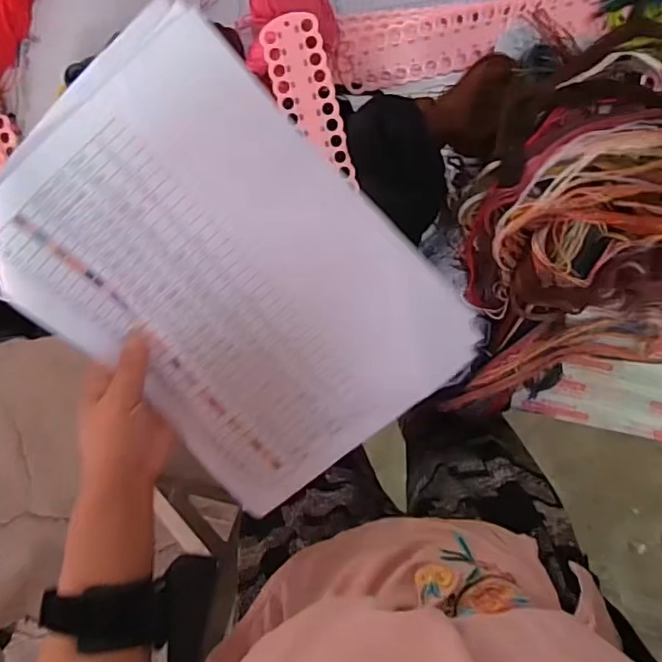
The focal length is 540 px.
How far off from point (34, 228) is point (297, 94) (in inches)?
11.55

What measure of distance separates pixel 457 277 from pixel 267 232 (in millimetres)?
276

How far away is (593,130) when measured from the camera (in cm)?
51.0

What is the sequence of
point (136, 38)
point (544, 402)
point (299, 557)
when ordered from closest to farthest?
point (136, 38) → point (299, 557) → point (544, 402)

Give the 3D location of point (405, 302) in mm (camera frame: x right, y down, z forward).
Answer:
(52, -21, 386)

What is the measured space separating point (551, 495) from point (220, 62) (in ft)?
1.755

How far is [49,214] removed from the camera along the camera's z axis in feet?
1.098

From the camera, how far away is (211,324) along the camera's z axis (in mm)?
379

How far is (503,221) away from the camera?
532 mm

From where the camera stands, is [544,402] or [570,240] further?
[544,402]

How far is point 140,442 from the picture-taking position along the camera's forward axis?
378 millimetres

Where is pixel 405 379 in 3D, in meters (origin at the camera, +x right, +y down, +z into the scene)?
(0.054, 0.035, 0.400)

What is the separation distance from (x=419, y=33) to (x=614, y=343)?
409mm

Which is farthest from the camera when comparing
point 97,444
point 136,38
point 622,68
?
point 622,68

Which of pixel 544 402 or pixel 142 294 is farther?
pixel 544 402

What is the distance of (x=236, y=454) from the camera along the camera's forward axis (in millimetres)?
414

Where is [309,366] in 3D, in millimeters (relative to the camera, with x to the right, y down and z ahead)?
(-16, 25, 396)

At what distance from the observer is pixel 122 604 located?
0.356 metres

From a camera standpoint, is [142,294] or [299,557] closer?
[142,294]

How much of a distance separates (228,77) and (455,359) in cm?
24.3

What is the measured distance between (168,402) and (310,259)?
0.481 ft

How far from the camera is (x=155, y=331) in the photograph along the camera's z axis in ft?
1.240

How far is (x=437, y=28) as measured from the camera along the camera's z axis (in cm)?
53.7
